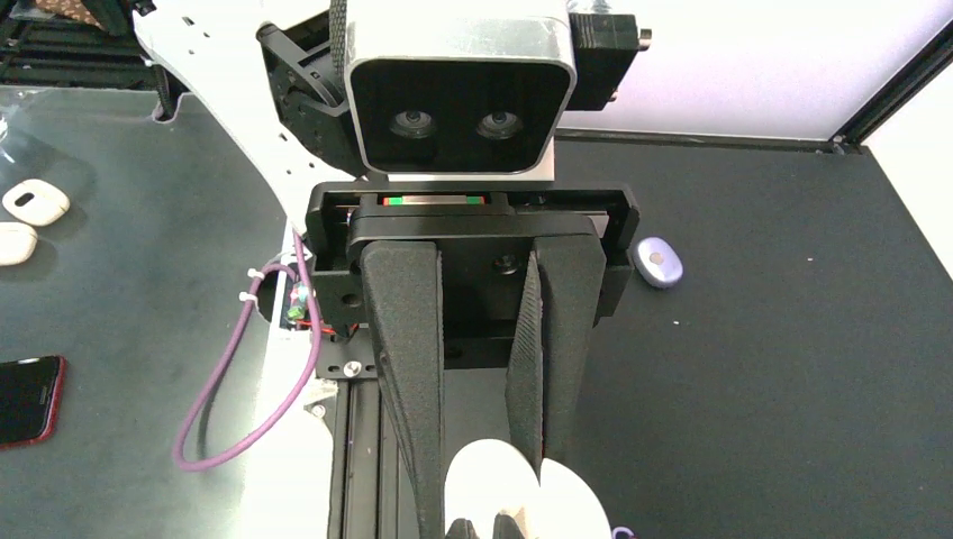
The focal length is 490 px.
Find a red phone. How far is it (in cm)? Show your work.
Pixel: (30, 376)
Opposite edges: (33, 358), (33, 442)
Span in pixels = 442 - 358 = 84 px
True span ≈ 7.6 cm
Depth = focal length * true span / span in pixels = 490 * 7.6 / 84 = 44.3 cm
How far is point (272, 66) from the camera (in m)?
0.243
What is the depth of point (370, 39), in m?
0.081
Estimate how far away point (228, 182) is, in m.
0.569
